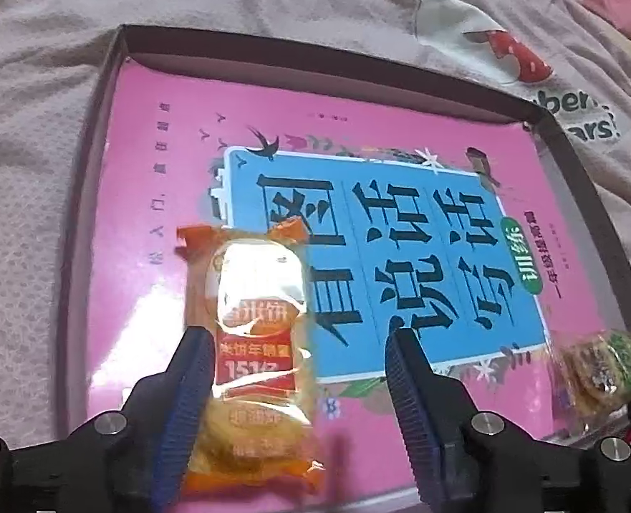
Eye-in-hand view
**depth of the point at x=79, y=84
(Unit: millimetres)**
193 mm

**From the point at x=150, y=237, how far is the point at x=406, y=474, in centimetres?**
14.0 cm

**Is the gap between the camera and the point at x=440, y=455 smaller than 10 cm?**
yes

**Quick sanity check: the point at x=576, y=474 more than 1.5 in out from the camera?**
yes

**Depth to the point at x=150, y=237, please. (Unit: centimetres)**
17.0 cm

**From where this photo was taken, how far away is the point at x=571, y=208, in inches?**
10.8 in

